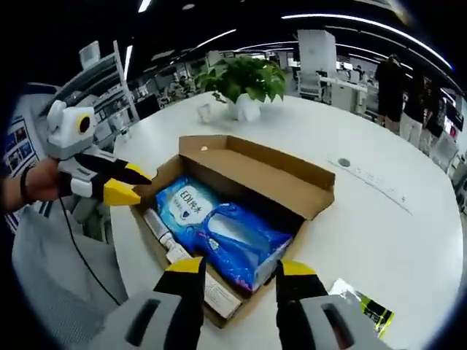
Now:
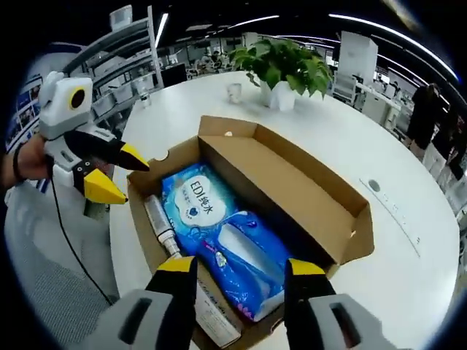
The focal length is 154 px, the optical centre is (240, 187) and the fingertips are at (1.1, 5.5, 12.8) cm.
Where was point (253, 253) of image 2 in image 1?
[239, 231]
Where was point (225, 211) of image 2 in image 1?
[211, 208]
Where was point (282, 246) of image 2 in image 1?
[261, 219]
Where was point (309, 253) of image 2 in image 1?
[284, 220]
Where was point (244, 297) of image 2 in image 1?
[239, 272]
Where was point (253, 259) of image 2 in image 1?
[240, 236]
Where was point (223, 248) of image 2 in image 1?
[213, 233]
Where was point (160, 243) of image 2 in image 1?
[161, 244]
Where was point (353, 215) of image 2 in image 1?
[322, 188]
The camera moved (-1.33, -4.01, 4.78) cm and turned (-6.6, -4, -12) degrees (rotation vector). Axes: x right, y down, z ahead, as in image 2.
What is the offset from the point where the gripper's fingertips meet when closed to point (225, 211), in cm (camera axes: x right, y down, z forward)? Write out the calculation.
Match in image 1: (211, 208)
Lens distortion: small
Corrected for the turn = (211, 208) rotated by (6.6, 4, 12) degrees = (220, 185)
Disparity in y = 185 − 211 = -26 px
Pixels from centre = 185 − 187 = -2 px
Depth = (focal length × move down − pixels from centre × move ahead) ÷ disparity = (154 × (-4.01) − (-2) × 4.78) ÷ (-26) = (-617.54 − (-9.56)) ÷ (-26) = -607.98 ÷ (-26) = 23.4 cm
Right of the camera ≈ -2.3 cm
Down from the camera ≈ 3.8 cm
From the fingertips = (right, down, depth) − fingertips = (-2.3, 3.8, 23.4) − (1.1, 5.5, 12.8) = (-3.4, -1.7, 10.6) cm
Between the fingers? no
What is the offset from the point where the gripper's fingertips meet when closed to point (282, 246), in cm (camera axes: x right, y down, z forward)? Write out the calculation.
Match in image 1: (261, 219)
Lens distortion: too large to triangulate
Estimated depth ≈ 16.6 cm
Right of the camera ≈ 4.9 cm
Down from the camera ≈ 6.9 cm
From the fingertips = (right, down, depth) − fingertips = (4.9, 6.9, 16.6) − (1.1, 5.5, 12.8) = (3.8, 1.4, 3.8) cm
Between the fingers? no
